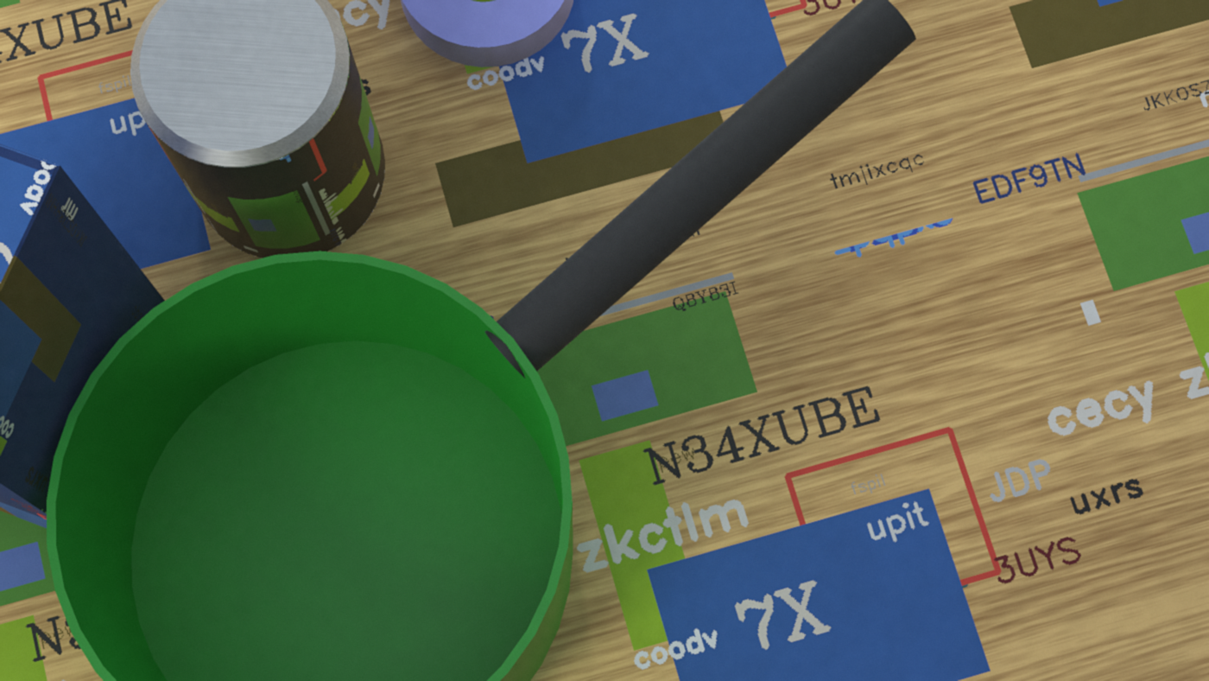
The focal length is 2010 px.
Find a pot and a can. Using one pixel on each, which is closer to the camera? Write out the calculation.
Pot: at (370, 441), depth ≈ 74.5 cm
Can: at (262, 119), depth ≈ 66.7 cm
Comparison: 66.7 < 74.5
Answer: can
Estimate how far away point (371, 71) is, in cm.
79.0
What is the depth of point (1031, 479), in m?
0.742
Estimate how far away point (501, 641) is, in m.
0.725
